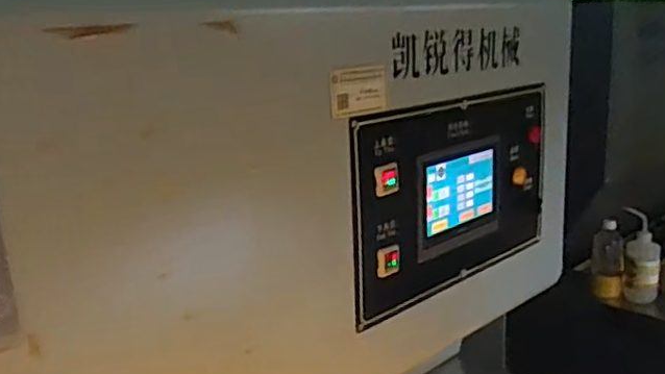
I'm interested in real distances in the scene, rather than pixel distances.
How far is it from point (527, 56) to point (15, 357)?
2.626 ft

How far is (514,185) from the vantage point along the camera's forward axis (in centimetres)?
102.1

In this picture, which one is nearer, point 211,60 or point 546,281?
point 211,60

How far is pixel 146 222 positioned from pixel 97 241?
0.047 m

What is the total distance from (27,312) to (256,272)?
0.234m

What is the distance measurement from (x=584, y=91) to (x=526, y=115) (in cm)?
57.5

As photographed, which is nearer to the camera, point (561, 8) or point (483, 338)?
point (561, 8)

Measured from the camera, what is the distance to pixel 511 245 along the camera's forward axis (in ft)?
3.445

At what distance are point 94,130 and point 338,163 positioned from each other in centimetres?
27.7

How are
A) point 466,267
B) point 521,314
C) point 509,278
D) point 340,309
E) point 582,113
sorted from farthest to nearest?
1. point 521,314
2. point 582,113
3. point 509,278
4. point 466,267
5. point 340,309

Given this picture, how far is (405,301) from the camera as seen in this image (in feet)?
2.837

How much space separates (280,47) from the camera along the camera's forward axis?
662 mm

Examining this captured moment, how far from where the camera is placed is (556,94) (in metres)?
1.082

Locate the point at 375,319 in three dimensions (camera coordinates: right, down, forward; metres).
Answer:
(0.053, 0.162, 0.818)

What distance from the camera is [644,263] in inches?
64.08

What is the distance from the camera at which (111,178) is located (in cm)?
57.3

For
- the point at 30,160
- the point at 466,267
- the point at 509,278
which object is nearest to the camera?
the point at 30,160

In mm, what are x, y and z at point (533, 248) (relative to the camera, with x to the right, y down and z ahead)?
(338, 104, 1125)

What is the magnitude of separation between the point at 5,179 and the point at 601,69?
1.354 metres

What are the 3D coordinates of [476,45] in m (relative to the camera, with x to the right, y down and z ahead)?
(0.196, -0.192, 0.908)

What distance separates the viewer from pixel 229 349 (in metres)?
0.682

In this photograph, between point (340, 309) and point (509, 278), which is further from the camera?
point (509, 278)

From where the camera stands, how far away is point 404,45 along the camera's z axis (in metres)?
0.797
